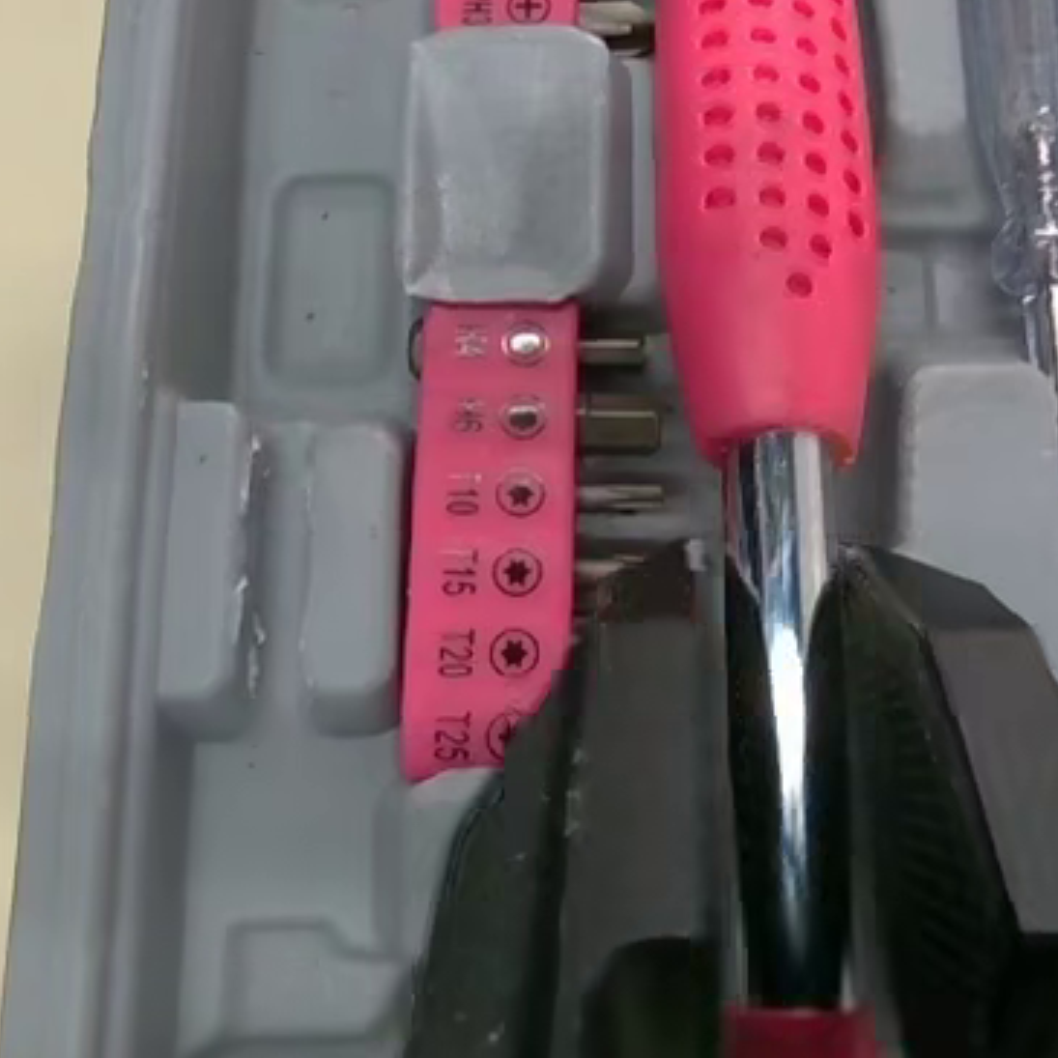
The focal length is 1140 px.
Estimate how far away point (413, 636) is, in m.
0.107
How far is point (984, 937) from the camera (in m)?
0.060
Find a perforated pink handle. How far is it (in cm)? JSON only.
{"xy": [763, 128], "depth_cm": 10.5}
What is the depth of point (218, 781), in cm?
10.9
